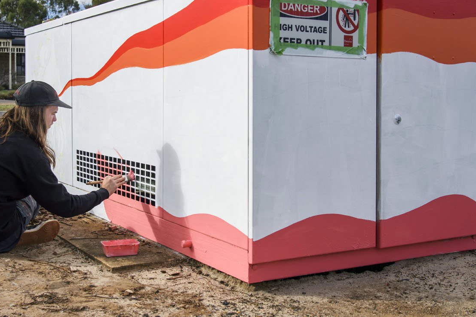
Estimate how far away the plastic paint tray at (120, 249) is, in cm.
424.2
